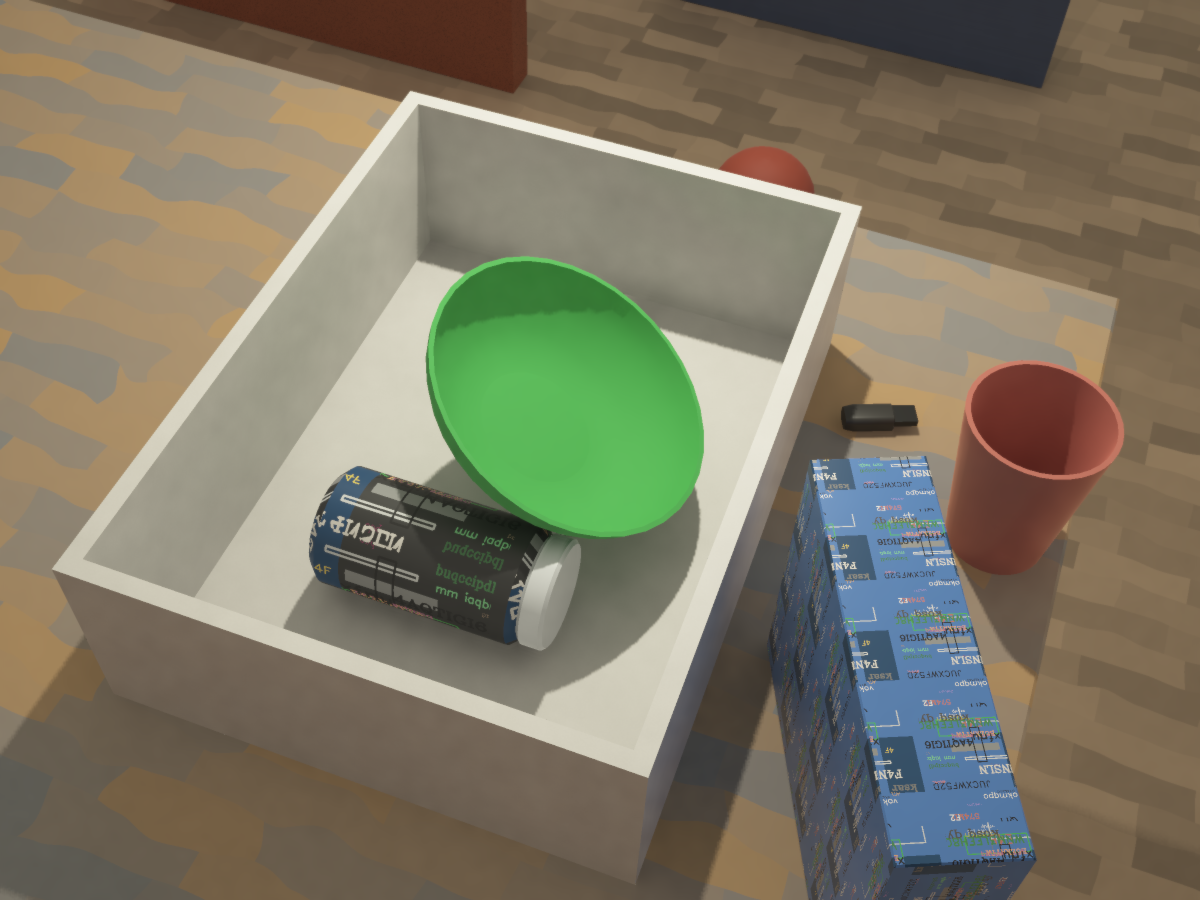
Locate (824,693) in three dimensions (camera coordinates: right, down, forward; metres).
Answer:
(0.103, 0.112, 0.638)

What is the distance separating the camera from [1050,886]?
148.6cm

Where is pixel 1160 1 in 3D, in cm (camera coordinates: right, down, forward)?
(103.5, -82.8, 255.6)

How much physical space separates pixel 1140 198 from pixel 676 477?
1674 millimetres

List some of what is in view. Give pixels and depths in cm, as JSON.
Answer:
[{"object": "jar", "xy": [444, 558], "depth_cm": 73.3}, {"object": "box", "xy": [889, 698], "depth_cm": 57.2}]

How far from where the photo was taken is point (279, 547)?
811 mm

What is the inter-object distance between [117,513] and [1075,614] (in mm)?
1325

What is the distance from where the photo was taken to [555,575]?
72.7 centimetres

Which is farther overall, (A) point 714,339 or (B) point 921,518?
(A) point 714,339

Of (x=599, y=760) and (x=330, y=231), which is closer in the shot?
(x=599, y=760)

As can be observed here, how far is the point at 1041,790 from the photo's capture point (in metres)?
1.56

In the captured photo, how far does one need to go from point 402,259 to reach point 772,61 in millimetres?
1623

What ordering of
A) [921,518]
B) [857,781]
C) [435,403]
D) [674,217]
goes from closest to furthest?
1. [857,781]
2. [921,518]
3. [435,403]
4. [674,217]

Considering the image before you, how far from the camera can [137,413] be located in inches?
34.51

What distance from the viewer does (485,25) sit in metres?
2.24

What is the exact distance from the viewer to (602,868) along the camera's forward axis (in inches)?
27.24

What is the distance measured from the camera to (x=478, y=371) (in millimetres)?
798

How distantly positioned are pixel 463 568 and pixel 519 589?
0.104 feet
